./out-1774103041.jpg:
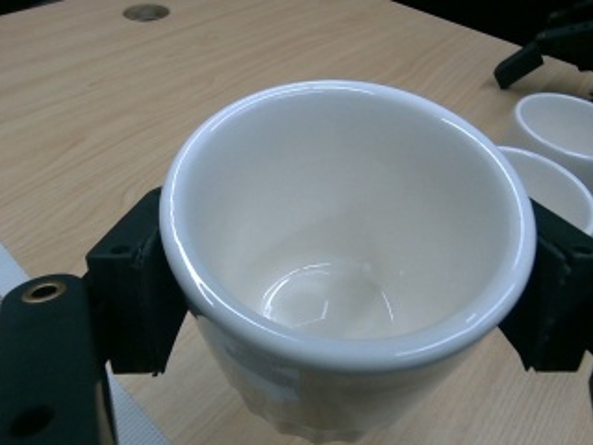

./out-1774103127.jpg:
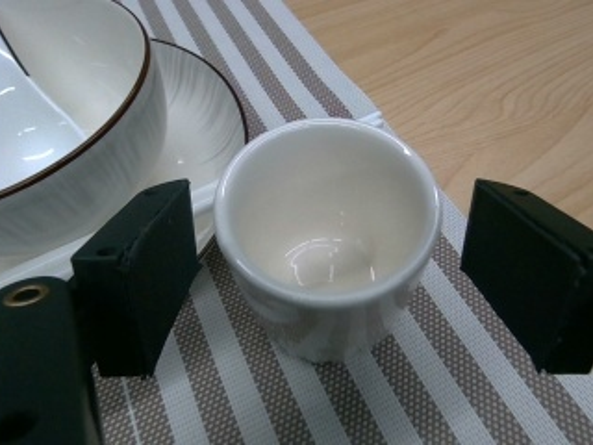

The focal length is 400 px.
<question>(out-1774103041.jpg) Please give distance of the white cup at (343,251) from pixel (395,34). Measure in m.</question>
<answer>It's about 0.396 meters.</answer>
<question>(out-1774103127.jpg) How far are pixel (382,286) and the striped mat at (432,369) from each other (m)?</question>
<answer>Around 0.074 meters, point to point.</answer>
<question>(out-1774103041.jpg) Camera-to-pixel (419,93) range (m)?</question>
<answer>Around 0.359 meters.</answer>
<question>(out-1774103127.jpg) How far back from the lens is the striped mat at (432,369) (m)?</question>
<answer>Depth: 0.154 meters.</answer>
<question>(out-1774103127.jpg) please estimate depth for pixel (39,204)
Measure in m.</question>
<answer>It's 0.124 meters away.</answer>
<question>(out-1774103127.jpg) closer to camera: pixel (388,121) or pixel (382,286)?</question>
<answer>I'd say pixel (382,286).</answer>
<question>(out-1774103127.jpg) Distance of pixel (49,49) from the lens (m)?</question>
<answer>0.177 meters, roughly.</answer>
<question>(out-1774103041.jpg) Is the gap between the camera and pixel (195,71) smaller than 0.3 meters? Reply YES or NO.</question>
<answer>NO.</answer>
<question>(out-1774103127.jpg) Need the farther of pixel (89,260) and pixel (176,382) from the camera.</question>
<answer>I'd go with pixel (176,382).</answer>
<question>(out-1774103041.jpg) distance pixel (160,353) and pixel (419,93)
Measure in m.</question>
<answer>Somewhere around 0.342 meters.</answer>
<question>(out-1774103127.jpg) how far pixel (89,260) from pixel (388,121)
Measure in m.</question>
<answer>About 0.188 meters, straight-line.</answer>
